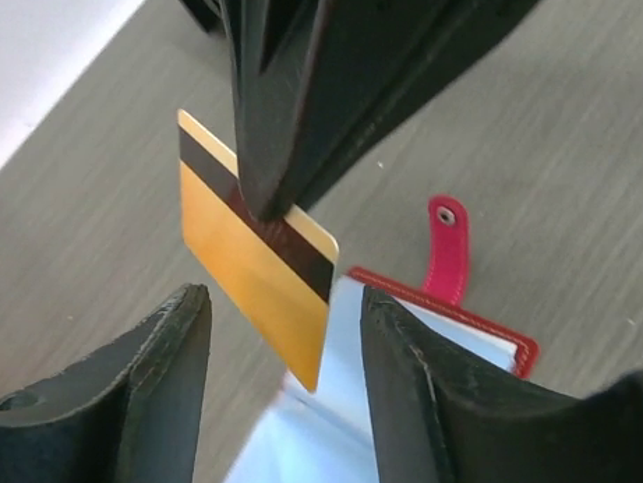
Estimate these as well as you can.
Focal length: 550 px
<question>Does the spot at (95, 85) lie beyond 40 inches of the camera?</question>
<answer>nope</answer>
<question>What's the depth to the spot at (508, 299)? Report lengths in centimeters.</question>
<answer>about 25.4 centimeters</answer>
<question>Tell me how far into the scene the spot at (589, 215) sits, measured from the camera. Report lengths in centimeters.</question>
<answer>about 25.6 centimeters</answer>
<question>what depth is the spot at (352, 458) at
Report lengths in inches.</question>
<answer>about 9.6 inches</answer>
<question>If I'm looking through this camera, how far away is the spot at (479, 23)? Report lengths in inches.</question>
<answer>about 4.0 inches</answer>
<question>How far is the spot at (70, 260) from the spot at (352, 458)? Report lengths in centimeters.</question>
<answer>about 29.0 centimeters</answer>
